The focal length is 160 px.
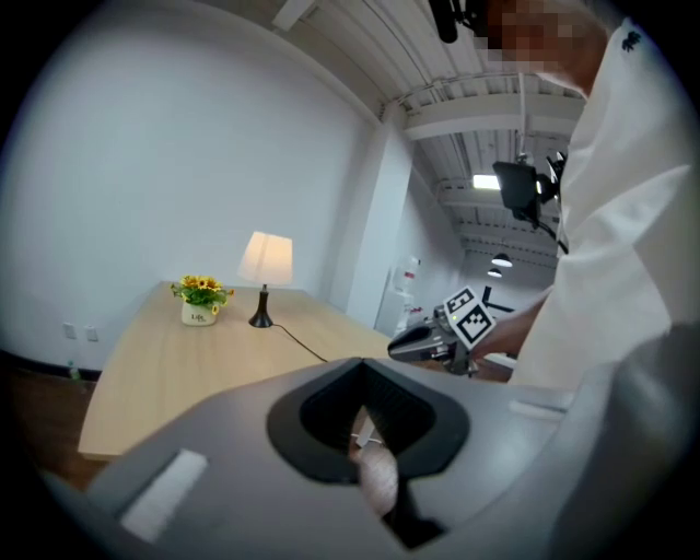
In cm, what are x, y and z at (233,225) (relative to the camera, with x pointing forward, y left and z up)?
(84.2, 71.3, 31.7)

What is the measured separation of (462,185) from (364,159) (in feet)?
7.792

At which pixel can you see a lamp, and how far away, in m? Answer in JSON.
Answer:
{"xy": [266, 259], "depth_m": 0.504}

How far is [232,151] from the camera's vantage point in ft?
2.293

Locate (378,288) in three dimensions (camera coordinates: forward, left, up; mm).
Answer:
(1681, -276, -101)

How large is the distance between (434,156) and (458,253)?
337.5cm

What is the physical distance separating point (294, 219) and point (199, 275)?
719 mm

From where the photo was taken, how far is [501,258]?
126.54 inches

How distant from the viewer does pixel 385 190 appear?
142.8cm

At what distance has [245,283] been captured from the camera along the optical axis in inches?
38.32

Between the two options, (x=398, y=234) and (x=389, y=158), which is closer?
(x=389, y=158)

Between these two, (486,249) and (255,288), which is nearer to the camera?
(255,288)

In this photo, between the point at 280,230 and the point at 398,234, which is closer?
the point at 280,230

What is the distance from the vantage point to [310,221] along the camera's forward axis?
1208mm

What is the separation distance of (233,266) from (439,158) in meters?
3.077

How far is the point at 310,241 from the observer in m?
1.251

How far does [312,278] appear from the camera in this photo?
52.91 inches

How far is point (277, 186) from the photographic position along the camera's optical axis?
0.963 meters
